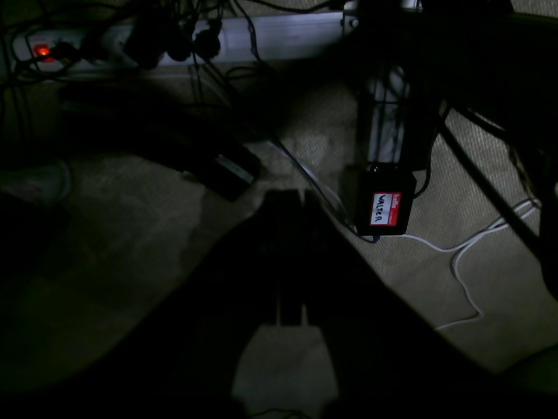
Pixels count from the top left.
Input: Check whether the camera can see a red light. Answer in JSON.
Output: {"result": true}
